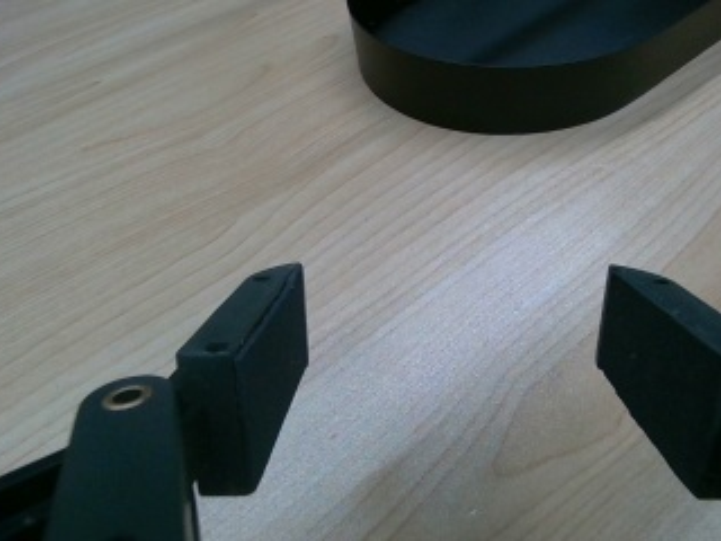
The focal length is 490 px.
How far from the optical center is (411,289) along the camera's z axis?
158mm

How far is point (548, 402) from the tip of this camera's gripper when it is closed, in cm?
4.5

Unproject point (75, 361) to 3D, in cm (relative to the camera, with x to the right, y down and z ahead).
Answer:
(-9.0, 2.9, 16.3)

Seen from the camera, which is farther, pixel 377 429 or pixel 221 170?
pixel 221 170

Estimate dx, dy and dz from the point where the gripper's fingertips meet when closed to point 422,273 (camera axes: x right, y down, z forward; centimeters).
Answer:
(0.0, -0.5, 5.0)

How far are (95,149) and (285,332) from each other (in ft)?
0.644

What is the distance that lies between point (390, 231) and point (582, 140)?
8.7 centimetres

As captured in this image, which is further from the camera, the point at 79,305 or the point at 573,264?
the point at 79,305

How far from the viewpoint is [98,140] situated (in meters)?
0.242

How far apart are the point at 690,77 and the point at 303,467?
0.732 feet

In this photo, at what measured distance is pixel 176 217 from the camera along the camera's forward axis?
7.83 inches

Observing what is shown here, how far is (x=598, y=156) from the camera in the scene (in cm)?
18.1

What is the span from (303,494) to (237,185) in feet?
0.414

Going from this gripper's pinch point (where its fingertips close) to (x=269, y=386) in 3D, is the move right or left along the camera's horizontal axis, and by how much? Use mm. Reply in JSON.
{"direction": "left", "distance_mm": 36}

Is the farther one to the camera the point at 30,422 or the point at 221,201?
the point at 221,201

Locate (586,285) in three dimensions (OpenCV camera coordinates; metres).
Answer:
(0.071, 0.005, 0.147)

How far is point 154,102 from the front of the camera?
25.5 cm

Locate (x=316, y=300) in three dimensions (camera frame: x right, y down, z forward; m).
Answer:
(-0.014, 0.010, 0.162)

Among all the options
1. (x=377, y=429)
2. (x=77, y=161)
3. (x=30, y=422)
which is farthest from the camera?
(x=77, y=161)

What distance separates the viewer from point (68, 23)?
33.2 centimetres

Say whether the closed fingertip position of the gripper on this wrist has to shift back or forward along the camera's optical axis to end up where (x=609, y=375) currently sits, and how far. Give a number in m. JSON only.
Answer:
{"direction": "back", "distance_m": 0.017}

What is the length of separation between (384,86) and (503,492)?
0.564 ft

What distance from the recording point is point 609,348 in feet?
0.305

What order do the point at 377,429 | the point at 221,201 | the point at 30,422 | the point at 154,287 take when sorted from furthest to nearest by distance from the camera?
1. the point at 221,201
2. the point at 154,287
3. the point at 30,422
4. the point at 377,429

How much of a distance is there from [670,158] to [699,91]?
4.9 cm

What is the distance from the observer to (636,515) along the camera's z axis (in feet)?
0.353

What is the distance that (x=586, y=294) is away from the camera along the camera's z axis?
0.145m
